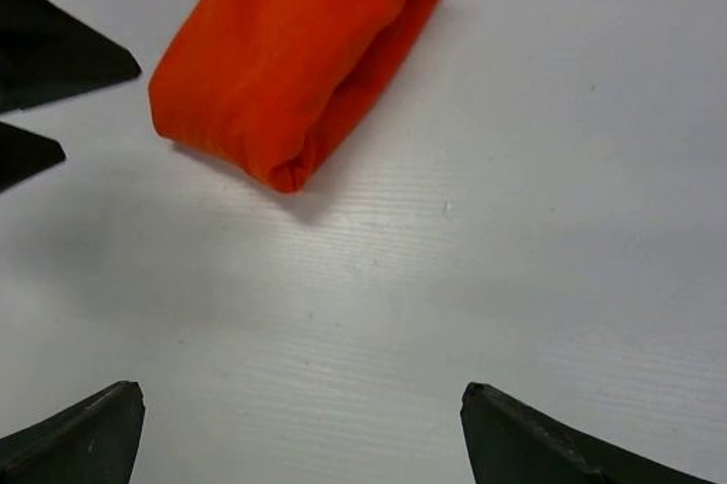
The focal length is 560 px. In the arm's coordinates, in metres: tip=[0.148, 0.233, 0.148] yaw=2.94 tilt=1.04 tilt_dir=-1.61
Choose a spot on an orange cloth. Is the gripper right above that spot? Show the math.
Orange cloth: at (273, 68)
Going straight down, the gripper lands at: (381, 403)
Error right in the picture ≈ -0.044 m
Error up in the picture ≈ 0.169 m
Picture right, in the arm's axes = (cos(yaw), sin(yaw)) = (cos(2.94), sin(2.94)) = (-0.980, 0.200)
Picture up, in the arm's axes = (-sin(yaw), cos(yaw)) = (-0.200, -0.980)
Move = error right × picture right + error up × picture up = -0.044 × (-0.980, 0.200) + 0.169 × (-0.200, -0.980) = (0.009, -0.174) m
Target = tip + move = (0.148, 0.233) + (0.009, -0.174) = (0.157, 0.059) m
Length of the move = √(0.009² + (-0.174)²) = 0.174 m
Lined up (within 0.02 m)? 0.174 ≥ 0.02, so no
